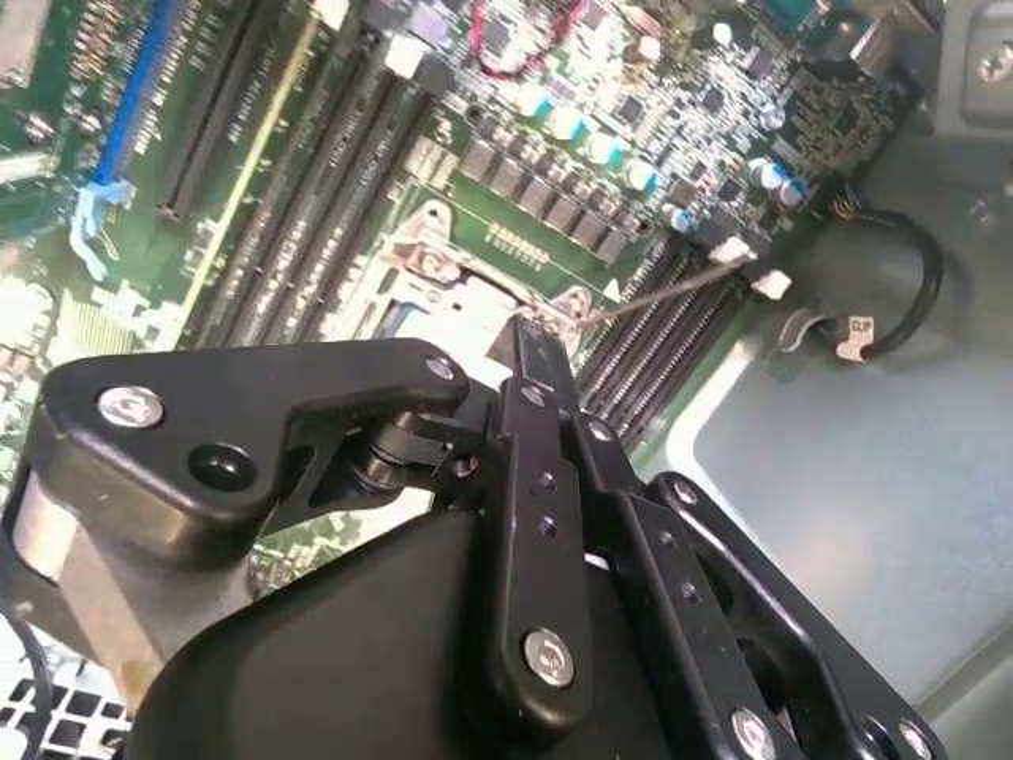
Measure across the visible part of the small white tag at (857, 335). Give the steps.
Physical size ≈ 1.3 cm
Opposite edges: (848, 359), (865, 317)
Size in pixels = sqrt((865 - 848)^2 + (359 - 317)^2) = 45 px
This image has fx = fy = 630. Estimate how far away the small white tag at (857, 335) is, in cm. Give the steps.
Distance from the camera = focal length * physical size / size in pixels = 630 * 1.3 / 45 = 18.2 cm
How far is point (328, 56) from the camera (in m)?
0.17
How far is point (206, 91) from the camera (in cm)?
16.8
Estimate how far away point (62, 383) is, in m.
0.06
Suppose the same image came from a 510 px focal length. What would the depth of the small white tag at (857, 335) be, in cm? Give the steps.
Distance from the camera = focal length * physical size / size in pixels = 510 * 1.3 / 45 = 14.7 cm
